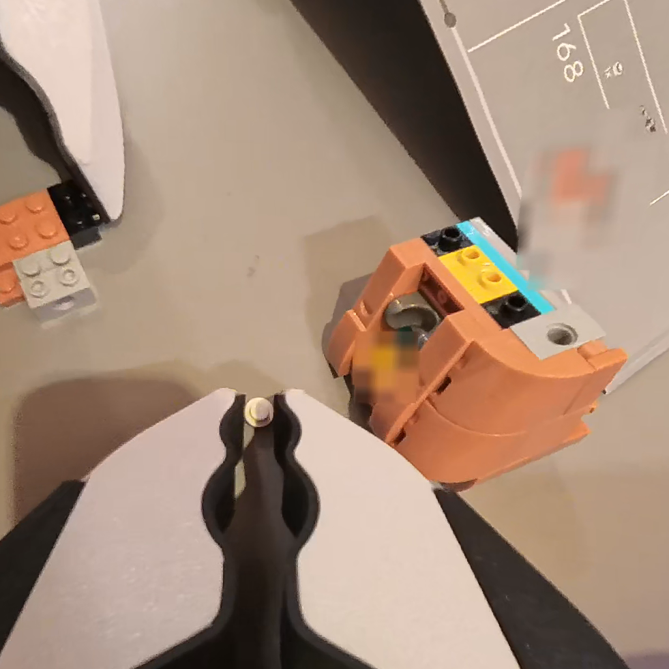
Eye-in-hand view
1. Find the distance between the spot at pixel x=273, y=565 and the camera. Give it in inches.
5.2 inches
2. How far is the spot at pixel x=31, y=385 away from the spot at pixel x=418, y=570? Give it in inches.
4.4 inches
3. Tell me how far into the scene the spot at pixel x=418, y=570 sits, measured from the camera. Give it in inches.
3.1 inches
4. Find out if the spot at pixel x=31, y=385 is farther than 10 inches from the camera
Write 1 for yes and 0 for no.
0
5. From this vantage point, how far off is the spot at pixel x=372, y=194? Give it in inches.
7.0 inches
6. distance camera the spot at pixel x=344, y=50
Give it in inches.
7.6 inches
